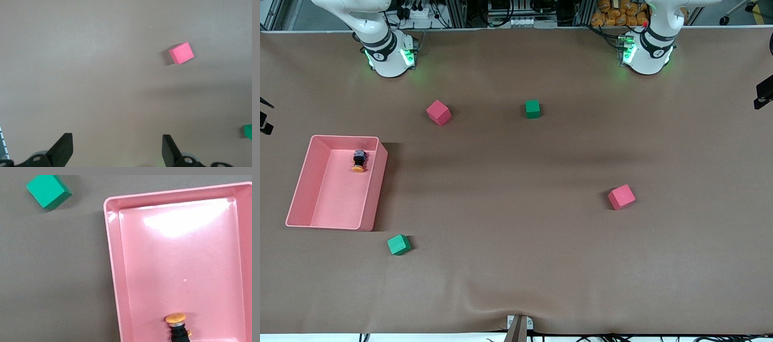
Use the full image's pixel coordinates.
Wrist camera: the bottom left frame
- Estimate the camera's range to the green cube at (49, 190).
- ~55.9 centimeters
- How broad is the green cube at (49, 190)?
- ~5.7 centimeters
